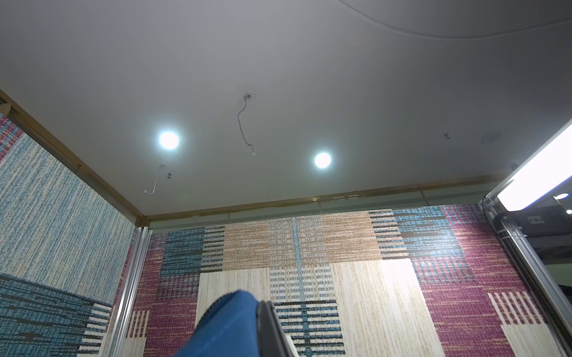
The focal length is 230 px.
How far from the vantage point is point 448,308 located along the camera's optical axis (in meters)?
0.58

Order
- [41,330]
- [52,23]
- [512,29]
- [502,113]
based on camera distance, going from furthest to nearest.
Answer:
[502,113]
[512,29]
[52,23]
[41,330]

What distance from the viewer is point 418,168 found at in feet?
8.36

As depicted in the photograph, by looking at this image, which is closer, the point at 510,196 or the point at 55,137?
the point at 510,196

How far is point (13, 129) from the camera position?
14.36 inches

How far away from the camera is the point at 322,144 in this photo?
2.13m

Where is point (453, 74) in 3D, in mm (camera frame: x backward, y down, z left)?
(-1759, -656, -1111)

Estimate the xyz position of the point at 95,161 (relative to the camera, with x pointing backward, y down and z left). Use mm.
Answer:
(-1984, -149, 1785)

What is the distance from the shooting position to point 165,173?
2.20 metres

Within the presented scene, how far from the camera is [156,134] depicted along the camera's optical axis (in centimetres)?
182.8

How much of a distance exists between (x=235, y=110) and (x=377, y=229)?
4.558 ft

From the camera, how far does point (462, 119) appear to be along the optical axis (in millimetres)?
2088

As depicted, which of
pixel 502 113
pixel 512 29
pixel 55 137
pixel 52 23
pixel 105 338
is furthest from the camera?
pixel 502 113

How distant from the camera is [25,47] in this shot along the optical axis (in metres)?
1.22

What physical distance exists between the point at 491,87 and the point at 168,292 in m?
2.35

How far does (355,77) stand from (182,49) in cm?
113.7

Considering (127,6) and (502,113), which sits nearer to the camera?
(127,6)

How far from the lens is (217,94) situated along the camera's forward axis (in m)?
1.63

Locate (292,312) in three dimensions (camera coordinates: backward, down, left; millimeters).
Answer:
(-582, 307, -12)

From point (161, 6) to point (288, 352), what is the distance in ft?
5.25

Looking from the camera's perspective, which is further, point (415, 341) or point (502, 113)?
point (502, 113)

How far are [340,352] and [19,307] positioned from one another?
2.078 feet

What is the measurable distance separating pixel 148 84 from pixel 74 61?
443 millimetres
